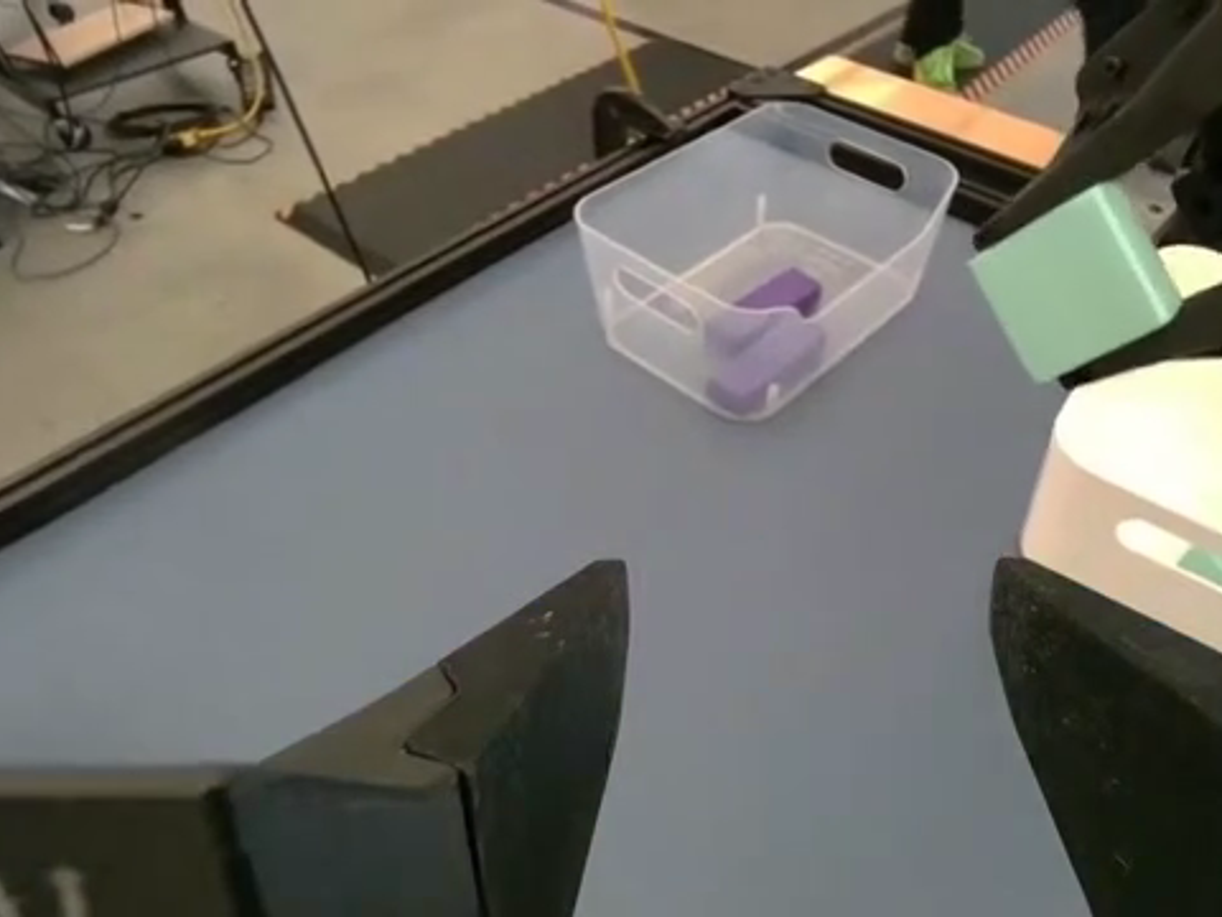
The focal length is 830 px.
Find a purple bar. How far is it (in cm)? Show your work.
Position in the image: (782, 357)
Edge pixels: (724, 407), (816, 323)
Size in pixels = √((816 − 724)² + (407 − 323)²) = 125 px
Physical size ≈ 6.4 cm
Distance = focal length × physical size / size in pixels = 830 × 6.4 / 125 = 42.5 cm
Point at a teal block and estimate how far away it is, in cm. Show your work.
Position in the image: (1075, 284)
Edge pixels: (1040, 219), (1113, 351)
Size in pixels = √((1113 − 1040)² + (351 − 219)²) = 151 px
Physical size ≈ 3.0 cm
Distance = focal length × physical size / size in pixels = 830 × 3.0 / 151 = 16.5 cm
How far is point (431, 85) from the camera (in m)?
2.549
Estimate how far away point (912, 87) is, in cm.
70.6
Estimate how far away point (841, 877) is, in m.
0.288
